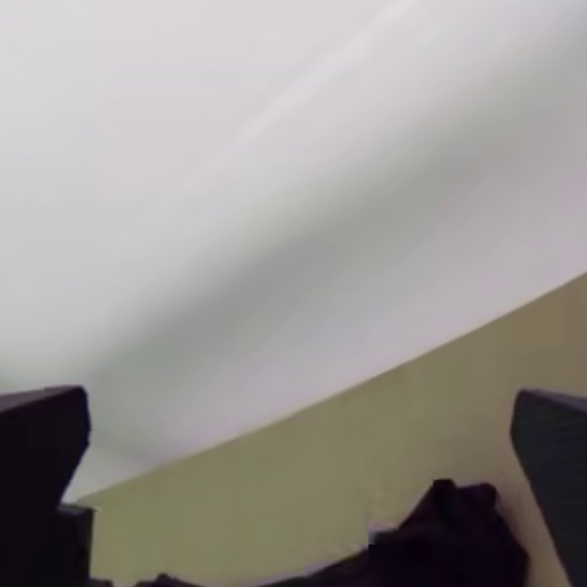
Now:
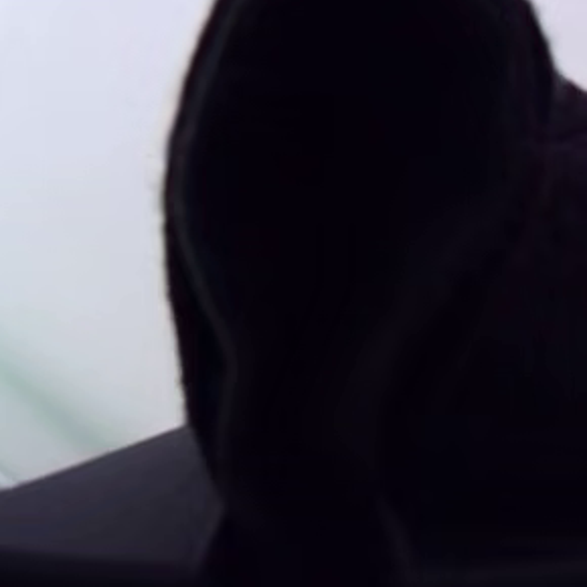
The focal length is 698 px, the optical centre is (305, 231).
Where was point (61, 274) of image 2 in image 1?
out of view
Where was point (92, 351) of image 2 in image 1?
out of view
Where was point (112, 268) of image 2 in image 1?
out of view
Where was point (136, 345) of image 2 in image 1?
out of view
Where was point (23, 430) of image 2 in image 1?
out of view
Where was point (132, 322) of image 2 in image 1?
out of view
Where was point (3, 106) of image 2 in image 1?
out of view
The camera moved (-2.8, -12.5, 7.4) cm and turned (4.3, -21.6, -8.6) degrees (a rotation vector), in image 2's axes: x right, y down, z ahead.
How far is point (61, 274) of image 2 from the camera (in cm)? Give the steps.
Match in image 1: out of view, so can't triangulate
Estimated depth ≈ 56.0 cm
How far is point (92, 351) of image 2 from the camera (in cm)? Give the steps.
Match in image 1: out of view, so can't triangulate
Estimated depth ≈ 63.4 cm
